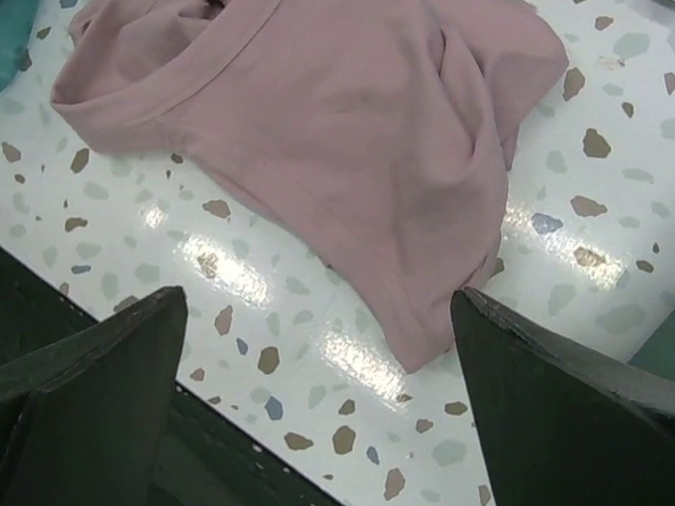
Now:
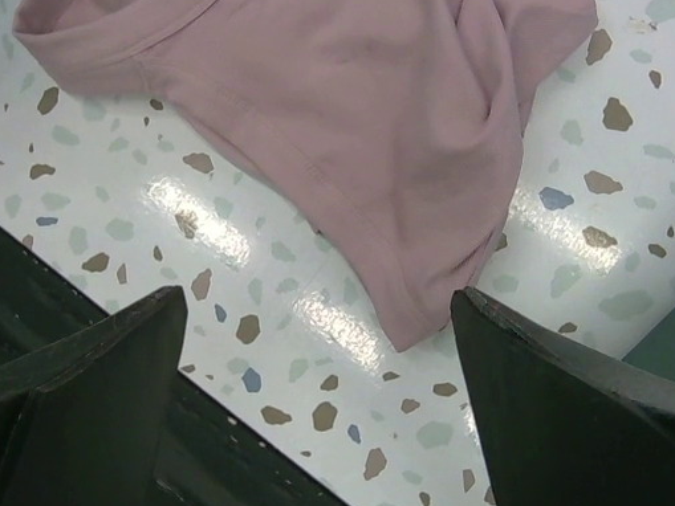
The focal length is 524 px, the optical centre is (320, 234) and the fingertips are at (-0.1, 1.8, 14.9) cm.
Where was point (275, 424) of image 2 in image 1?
[298, 450]
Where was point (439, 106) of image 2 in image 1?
[429, 146]
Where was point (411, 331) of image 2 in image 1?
[419, 353]
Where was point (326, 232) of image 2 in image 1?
[336, 266]
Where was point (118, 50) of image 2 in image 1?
[142, 114]
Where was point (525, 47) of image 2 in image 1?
[504, 89]
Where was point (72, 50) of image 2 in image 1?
[101, 116]
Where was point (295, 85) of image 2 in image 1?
[300, 135]
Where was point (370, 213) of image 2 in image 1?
[375, 246]
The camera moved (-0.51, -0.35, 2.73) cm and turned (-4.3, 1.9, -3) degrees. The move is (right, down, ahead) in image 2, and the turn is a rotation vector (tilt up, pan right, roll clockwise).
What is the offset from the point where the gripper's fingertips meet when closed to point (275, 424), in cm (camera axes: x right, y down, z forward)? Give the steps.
In image 1: (298, 450)
Lens distortion: small
Without the rotation = (298, 450) rotated by (4.3, -1.9, 3) degrees = (271, 404)
Shift in y = 404 - 424 = -20 px
Pixels from centre = 404 - 234 = 170 px
Depth = (focal length * move down - pixels from centre * move ahead) / shift = (524 * (-0.35) - 170 * 2.73) / (-20) = (-183.4 - 464.1) / (-20) = -647.5 / (-20) = 32.4 cm
Right of the camera = (x - centre x) * depth / focal length = (275 - 320) * 32.4 / 524 = -2.8 cm
Down from the camera = (y - centre y) * depth / focal length = (424 - 234) * 32.4 / 524 = 11.7 cm
Offset = (right, down, depth) - fingertips = (-2.8, 11.7, 32.4) - (-0.1, 1.8, 14.9) = (-2.7, 9.9, 17.5) cm
Between the fingers? no
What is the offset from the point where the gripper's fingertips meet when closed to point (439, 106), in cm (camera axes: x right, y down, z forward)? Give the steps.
In image 1: (429, 146)
Lens distortion: small
Without the rotation = (429, 146) rotated by (4.3, -1.9, 3) degrees = (418, 111)
Shift in x = 418 - 439 = -21 px
Pixels from centre = 418 - 320 = 98 px
Depth = (focal length * move right - pixels from centre * move ahead) / shift = (524 * (-0.51) - 98 * 2.73) / (-21) = (-267.24 - 267.54) / (-21) = -534.78 / (-21) = 25.5 cm
Right of the camera = (x - centre x) * depth / focal length = (439 - 320) * 25.5 / 524 = 5.8 cm
Down from the camera = (y - centre y) * depth / focal length = (106 - 234) * 25.5 / 524 = -6.2 cm
Offset = (right, down, depth) - fingertips = (5.8, -6.2, 25.5) - (-0.1, 1.8, 14.9) = (5.9, -8.0, 10.6) cm
Between the fingers? no
